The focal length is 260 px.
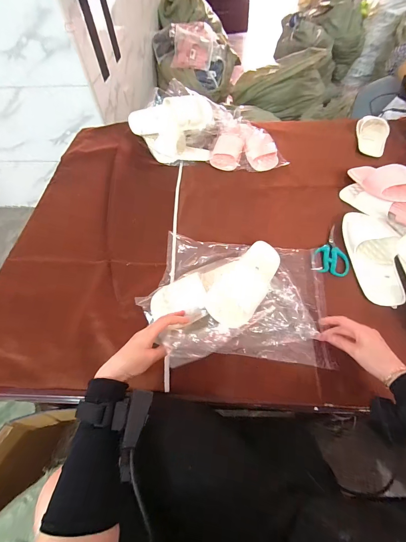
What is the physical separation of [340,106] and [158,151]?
5.092 feet

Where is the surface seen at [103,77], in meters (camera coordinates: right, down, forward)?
(-0.523, -1.014, 1.339)

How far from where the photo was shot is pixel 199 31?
80.81 inches

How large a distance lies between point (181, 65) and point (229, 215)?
6.429 ft

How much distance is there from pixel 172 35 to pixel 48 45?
4.280 feet

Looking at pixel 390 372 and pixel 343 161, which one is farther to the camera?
pixel 343 161

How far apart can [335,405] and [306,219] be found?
0.47m

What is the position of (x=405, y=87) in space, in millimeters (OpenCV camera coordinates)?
(711, -641, 896)

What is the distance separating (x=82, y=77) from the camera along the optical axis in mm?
1213

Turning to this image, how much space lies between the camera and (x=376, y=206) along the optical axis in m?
0.67

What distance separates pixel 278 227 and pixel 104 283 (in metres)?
0.49

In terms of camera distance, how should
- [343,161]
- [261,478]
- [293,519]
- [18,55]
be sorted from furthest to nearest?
[18,55], [343,161], [261,478], [293,519]

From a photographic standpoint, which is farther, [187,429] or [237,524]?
[187,429]

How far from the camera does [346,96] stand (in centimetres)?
175.3

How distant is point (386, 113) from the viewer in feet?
3.76

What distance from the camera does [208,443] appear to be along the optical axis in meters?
0.47

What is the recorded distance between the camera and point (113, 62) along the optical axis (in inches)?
57.66

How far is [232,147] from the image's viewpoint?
862mm

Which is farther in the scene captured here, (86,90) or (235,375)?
(86,90)

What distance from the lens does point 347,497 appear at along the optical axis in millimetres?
376

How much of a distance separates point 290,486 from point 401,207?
0.67 metres

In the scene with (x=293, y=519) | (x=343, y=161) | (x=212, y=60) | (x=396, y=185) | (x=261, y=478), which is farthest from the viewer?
(x=212, y=60)

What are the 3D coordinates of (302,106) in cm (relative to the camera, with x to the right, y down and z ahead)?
(66.6, -110.4, 171.6)
